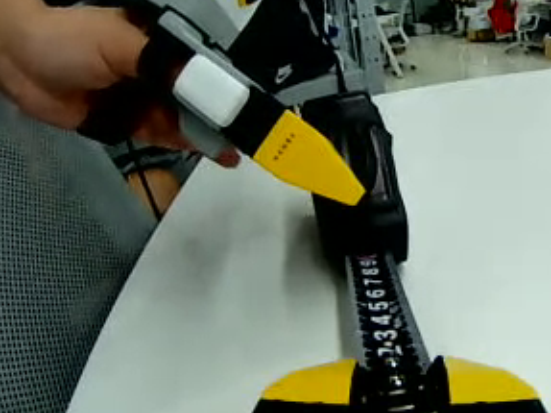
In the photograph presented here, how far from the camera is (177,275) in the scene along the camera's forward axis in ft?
0.867

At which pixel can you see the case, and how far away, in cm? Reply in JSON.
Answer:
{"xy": [361, 170], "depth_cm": 19.4}

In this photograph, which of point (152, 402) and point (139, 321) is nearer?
point (152, 402)

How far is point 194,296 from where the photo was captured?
0.239 m

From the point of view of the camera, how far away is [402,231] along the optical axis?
0.189 m

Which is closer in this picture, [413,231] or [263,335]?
[263,335]

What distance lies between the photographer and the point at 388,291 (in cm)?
15.1

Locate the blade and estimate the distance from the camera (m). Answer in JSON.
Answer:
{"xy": [381, 335], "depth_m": 0.132}

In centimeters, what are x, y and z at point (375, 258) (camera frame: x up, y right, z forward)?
(-2.4, 4.6, 18.4)

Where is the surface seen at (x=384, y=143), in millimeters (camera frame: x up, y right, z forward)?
(32, 55, 197)

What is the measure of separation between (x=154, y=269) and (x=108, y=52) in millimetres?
147

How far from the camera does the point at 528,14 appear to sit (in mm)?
3592

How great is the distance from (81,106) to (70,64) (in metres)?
0.033

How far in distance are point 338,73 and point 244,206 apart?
0.787 meters

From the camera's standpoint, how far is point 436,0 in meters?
5.023

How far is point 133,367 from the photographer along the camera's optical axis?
194 millimetres

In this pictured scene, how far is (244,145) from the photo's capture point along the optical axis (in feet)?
0.599

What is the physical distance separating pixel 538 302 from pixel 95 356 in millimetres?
235

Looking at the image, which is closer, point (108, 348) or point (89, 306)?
point (108, 348)
